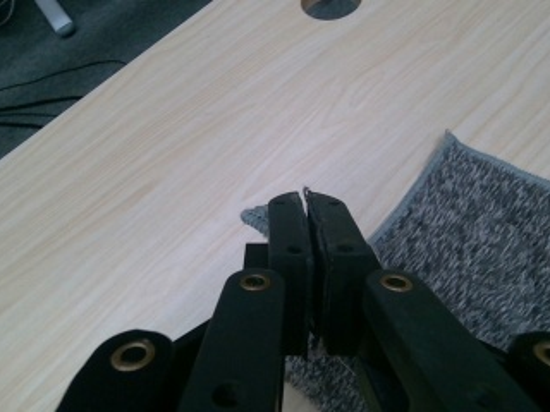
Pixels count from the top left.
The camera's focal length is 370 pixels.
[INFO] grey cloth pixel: column 509, row 249
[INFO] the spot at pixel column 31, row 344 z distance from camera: 22.5 cm
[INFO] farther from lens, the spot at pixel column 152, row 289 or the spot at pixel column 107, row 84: the spot at pixel column 107, row 84
